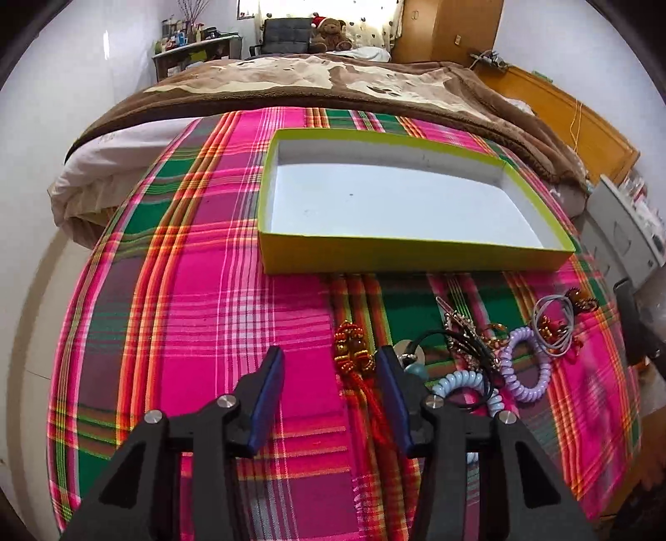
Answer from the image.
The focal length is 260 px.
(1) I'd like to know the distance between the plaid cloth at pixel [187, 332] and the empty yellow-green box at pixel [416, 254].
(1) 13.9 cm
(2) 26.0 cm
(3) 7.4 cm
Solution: (1)
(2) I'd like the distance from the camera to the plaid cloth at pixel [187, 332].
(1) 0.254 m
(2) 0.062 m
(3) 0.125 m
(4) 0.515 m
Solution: (3)
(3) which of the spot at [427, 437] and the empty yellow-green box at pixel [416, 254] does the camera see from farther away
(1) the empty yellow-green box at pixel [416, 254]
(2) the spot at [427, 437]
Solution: (1)
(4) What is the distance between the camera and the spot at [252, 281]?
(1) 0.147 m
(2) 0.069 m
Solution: (1)
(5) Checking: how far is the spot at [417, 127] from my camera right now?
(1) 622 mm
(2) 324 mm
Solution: (2)
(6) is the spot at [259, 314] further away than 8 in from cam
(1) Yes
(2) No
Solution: (2)
